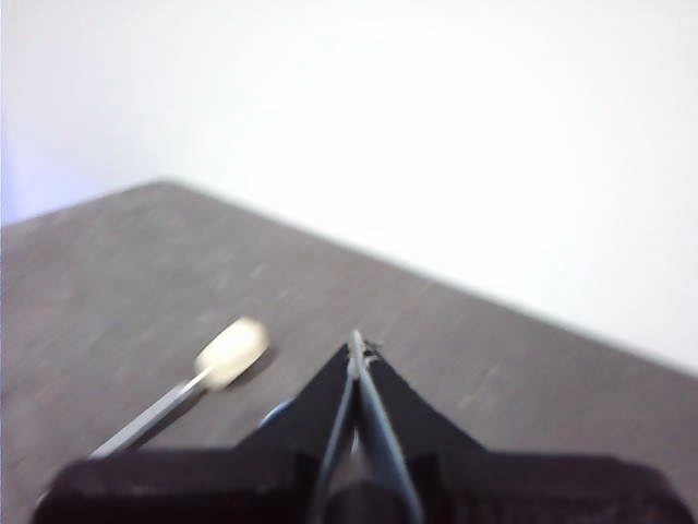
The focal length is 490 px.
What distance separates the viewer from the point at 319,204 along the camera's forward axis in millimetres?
941

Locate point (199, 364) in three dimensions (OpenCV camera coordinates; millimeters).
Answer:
(-199, 130, 618)

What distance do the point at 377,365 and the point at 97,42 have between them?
3.779ft

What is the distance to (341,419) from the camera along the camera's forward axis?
0.099 metres

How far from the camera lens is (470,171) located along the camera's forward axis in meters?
0.775

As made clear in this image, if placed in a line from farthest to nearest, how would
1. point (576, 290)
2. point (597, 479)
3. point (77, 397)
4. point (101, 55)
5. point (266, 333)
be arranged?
point (101, 55) > point (576, 290) > point (266, 333) > point (77, 397) > point (597, 479)

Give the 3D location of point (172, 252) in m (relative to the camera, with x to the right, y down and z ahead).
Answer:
(-0.316, -0.013, 0.844)

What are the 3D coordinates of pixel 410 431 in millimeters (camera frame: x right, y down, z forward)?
(9, 29, 85)

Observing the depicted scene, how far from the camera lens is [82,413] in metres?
0.536

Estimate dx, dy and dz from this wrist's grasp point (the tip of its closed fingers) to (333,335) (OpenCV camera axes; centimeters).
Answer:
(-3.6, 7.8, 58.2)

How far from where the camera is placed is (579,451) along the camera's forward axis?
57.6cm

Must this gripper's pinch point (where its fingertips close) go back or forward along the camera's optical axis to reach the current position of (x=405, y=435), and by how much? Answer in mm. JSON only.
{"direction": "back", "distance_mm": 39}

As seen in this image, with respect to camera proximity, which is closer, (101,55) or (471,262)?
(471,262)

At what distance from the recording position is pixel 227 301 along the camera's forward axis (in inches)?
29.23

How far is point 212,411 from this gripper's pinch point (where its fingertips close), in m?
0.493

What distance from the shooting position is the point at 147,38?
960 millimetres

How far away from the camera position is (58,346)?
0.617 m

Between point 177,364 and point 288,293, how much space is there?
21.6cm

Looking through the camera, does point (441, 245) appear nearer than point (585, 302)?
No

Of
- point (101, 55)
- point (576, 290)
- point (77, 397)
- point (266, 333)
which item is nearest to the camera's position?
point (77, 397)

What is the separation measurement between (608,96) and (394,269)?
42.7 centimetres

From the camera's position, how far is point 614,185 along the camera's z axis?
0.684 meters

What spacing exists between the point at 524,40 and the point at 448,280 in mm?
393

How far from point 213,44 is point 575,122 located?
63.7cm

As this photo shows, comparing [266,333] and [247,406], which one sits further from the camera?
[266,333]

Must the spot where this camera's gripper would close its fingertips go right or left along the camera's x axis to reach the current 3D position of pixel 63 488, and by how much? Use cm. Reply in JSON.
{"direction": "left", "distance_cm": 3.2}

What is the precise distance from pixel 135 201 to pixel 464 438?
103.5cm
